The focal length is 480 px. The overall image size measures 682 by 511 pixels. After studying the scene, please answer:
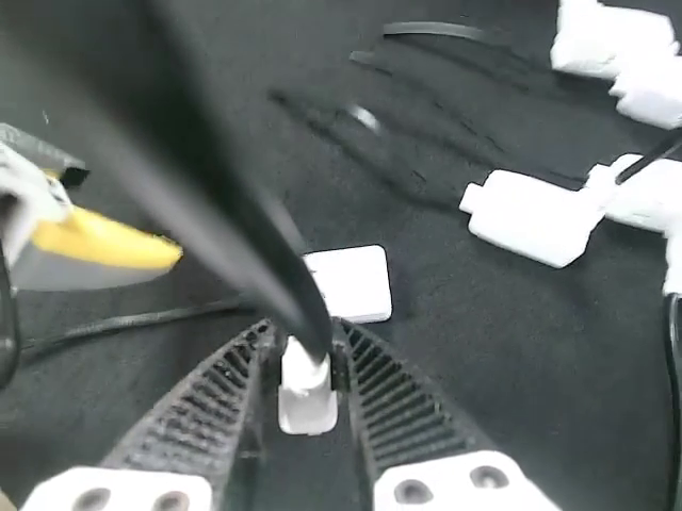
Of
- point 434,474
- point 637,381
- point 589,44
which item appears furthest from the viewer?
point 589,44

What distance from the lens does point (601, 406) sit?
20.8cm

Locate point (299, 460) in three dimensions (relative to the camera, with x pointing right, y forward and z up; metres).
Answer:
(-0.015, 0.207, -0.090)

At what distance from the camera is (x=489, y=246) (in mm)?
233

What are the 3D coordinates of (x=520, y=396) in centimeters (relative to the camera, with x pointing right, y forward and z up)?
(8.1, 21.1, -6.4)

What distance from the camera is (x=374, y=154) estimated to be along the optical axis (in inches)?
9.89

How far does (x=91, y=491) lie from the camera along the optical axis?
72 mm

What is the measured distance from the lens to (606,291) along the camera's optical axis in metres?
0.223

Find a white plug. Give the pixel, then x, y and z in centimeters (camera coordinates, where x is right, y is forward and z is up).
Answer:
(307, 402), at (-0.7, 11.8, -3.8)

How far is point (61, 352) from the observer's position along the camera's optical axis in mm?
227

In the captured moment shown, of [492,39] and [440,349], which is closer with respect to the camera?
[440,349]

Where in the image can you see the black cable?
(250, 250)

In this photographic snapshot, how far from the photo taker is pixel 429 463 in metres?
0.078

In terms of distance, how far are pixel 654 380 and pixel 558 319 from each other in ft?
0.151

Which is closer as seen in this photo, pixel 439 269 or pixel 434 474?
pixel 434 474

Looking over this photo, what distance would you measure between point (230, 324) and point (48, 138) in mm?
149

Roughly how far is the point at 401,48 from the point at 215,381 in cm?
23.1

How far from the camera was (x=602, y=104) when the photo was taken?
25.5 centimetres

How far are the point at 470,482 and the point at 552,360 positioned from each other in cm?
15.9
